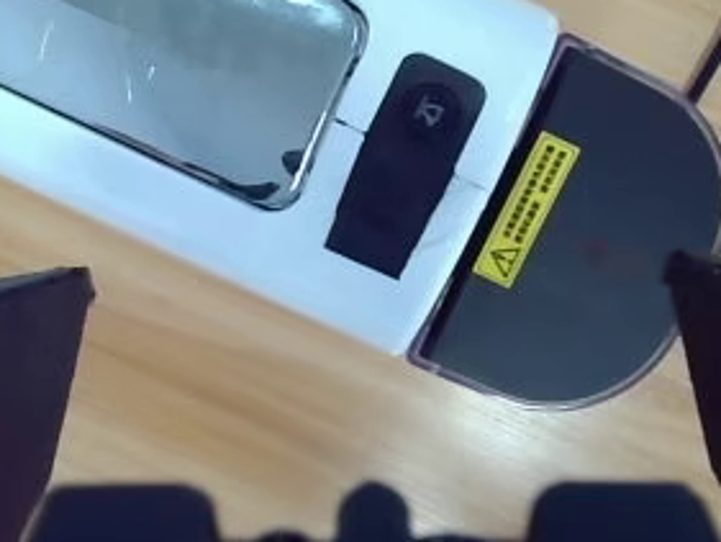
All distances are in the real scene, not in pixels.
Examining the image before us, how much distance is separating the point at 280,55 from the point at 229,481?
0.30 m

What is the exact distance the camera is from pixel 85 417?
16.32 inches

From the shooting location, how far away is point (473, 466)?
1.316 ft

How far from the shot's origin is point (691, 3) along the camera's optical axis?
37.1cm

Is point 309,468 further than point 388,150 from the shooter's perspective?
Yes

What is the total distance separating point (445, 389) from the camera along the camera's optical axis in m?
0.40

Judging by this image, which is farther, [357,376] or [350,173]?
[357,376]

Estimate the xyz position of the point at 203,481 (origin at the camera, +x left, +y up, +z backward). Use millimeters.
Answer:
(85, -115, -413)

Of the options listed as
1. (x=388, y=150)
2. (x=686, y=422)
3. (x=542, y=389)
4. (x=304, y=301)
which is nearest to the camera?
(x=388, y=150)

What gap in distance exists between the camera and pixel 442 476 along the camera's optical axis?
0.40 meters

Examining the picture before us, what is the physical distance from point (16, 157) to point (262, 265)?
67 millimetres

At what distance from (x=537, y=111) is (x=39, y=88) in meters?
0.13

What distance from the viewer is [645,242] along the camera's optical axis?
220mm

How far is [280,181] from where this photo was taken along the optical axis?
0.573 ft

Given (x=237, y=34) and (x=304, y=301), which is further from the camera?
(x=304, y=301)

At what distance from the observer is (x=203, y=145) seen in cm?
17.6

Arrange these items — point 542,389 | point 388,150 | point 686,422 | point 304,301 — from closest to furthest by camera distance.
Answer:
point 388,150
point 304,301
point 542,389
point 686,422

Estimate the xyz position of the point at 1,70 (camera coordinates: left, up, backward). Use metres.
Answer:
(0.082, 0.046, -0.179)

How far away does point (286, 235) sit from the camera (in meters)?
0.18

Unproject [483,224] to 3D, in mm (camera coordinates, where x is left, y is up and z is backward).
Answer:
(-36, 13, -223)

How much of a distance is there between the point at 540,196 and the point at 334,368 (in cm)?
20.6
